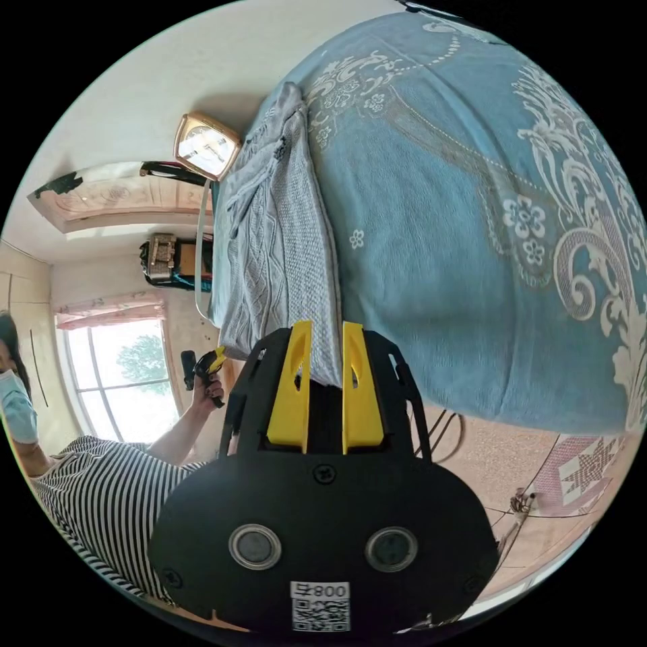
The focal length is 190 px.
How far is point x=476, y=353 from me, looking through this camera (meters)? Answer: 0.115 m
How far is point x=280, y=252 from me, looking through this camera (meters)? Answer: 0.302 m
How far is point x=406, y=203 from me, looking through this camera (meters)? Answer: 0.151 m
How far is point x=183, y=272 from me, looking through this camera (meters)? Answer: 1.765 m
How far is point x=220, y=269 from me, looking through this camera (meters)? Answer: 0.745 m
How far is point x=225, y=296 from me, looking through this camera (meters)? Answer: 0.677 m
